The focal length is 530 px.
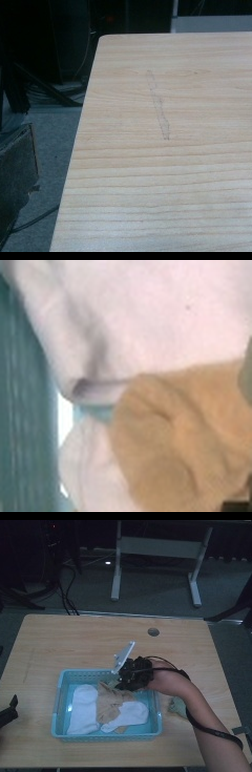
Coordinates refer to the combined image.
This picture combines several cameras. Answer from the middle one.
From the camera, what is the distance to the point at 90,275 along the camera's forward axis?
250 millimetres

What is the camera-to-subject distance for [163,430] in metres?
0.220

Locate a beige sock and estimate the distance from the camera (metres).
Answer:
[175,445], 0.216 metres

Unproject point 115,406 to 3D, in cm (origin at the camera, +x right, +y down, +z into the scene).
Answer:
(-0.3, 0.9, 23.7)

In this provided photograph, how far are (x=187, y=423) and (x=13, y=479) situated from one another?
0.258 feet

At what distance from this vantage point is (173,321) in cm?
24.0

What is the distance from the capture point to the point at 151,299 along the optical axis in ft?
0.802

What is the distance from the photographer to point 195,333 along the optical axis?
0.237 m

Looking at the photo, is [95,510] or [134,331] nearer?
[95,510]

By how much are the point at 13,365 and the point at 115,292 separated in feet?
0.181

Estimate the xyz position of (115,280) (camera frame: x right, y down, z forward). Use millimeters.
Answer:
(-3, -46, 249)

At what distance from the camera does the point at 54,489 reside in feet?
0.790

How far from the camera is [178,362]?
23.3cm

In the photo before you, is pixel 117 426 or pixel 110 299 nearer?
pixel 117 426

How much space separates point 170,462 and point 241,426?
0.032 m

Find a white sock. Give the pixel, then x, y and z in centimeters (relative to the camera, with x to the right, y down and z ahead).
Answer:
[207, 280], at (3.7, -4.8, 24.5)

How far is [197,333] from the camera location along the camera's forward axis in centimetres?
23.6
